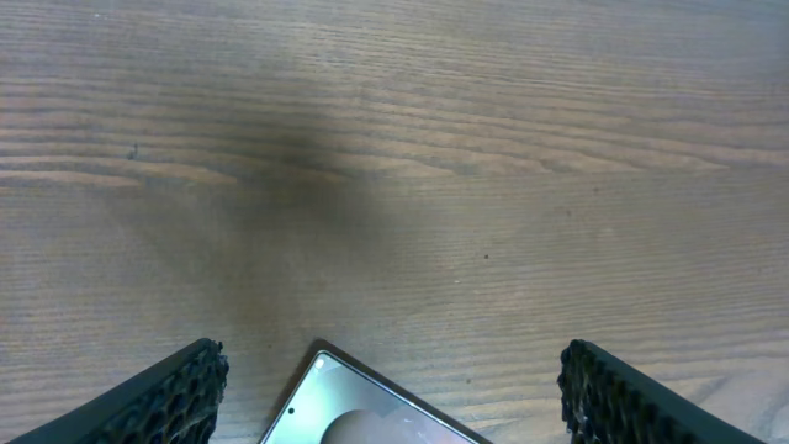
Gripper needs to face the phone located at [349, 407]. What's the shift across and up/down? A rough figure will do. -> It needs 0.03 m to the left and 0.13 m down.
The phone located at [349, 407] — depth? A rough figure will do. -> The camera is 0.24 m from the phone located at [349, 407].
